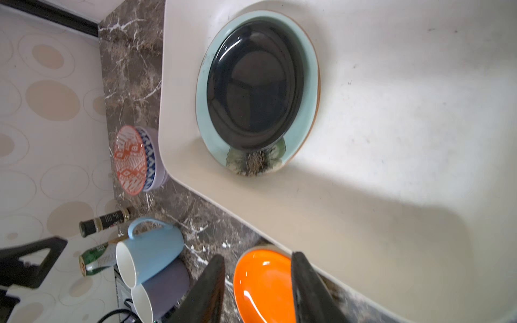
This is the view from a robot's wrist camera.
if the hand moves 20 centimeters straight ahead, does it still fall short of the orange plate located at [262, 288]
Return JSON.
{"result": false}
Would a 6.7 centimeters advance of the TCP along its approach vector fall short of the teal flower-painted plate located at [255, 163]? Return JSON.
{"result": true}
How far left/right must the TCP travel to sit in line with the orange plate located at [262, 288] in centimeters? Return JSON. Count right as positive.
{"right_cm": 0.9}
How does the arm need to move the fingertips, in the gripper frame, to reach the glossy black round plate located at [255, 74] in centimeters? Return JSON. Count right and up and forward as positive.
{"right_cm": 0.0, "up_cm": 7.4, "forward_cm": 20.0}
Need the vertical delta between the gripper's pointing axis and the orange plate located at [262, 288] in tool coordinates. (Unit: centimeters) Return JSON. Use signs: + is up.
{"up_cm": -20.9}
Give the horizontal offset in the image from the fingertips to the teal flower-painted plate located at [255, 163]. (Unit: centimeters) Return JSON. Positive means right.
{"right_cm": -0.1}
